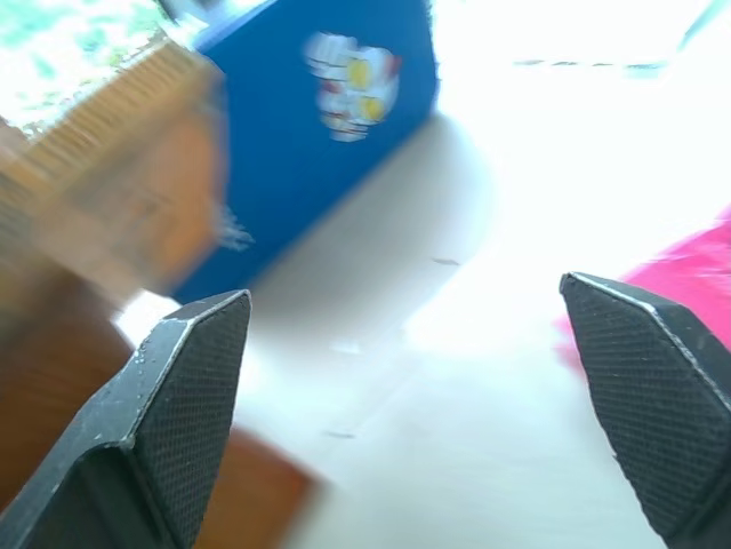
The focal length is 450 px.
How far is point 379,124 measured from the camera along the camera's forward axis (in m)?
0.341

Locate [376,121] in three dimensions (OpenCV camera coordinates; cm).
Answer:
(0.8, -11.6, 33.8)

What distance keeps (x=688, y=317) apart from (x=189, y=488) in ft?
0.271

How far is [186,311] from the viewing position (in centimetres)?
8.3

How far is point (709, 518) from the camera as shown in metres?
0.062

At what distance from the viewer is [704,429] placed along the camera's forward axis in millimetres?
61

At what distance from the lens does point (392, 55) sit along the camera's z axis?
0.318 m

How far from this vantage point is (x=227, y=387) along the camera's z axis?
8.6 centimetres

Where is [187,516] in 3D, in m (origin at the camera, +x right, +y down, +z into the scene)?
(-0.027, 0.036, 0.067)

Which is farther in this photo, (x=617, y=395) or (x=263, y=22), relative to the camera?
(x=263, y=22)

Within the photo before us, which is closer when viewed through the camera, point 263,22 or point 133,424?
point 133,424

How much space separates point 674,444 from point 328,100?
283mm

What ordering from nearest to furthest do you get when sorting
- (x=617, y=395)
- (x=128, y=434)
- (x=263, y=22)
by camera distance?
(x=128, y=434) → (x=617, y=395) → (x=263, y=22)

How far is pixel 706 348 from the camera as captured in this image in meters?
0.065

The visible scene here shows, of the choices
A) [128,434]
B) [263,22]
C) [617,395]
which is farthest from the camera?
[263,22]

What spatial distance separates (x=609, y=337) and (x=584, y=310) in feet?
0.036

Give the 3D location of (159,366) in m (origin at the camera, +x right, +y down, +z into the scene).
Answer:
(-0.030, 0.013, 0.065)

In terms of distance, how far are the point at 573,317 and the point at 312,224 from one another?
0.264 meters

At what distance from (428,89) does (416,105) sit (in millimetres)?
17

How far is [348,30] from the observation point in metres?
0.286

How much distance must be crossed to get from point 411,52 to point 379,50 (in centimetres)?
3.2

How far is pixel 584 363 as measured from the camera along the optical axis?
96 millimetres
